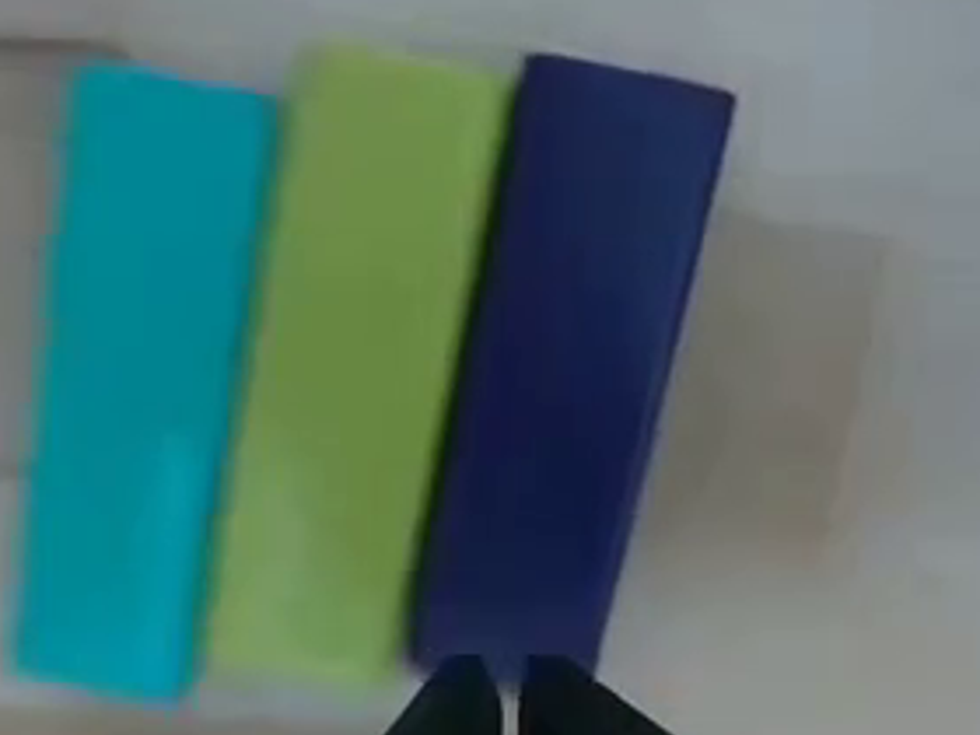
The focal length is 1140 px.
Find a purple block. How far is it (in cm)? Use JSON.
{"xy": [572, 355], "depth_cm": 13.4}
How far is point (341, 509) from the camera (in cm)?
14.1
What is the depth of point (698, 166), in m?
0.128
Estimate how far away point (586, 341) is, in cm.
13.4
